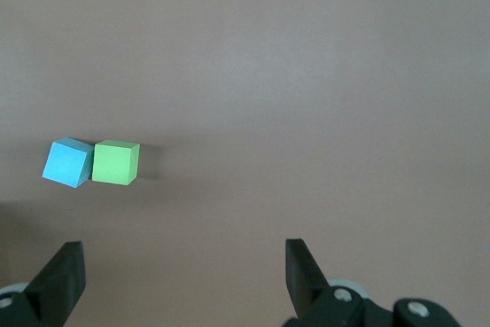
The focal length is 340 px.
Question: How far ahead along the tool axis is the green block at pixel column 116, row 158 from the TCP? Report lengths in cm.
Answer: roughly 38.2cm

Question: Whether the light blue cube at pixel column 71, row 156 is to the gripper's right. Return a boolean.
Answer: false

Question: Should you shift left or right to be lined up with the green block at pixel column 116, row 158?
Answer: left

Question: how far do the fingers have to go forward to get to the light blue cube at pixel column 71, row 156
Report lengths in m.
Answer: roughly 0.385m

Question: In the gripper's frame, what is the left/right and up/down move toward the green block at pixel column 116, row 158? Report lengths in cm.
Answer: 13.2cm left; 4.5cm down

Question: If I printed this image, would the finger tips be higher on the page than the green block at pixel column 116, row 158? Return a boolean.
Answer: false

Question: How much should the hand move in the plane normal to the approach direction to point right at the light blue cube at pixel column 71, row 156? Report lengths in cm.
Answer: 20.6cm left; 4.3cm down

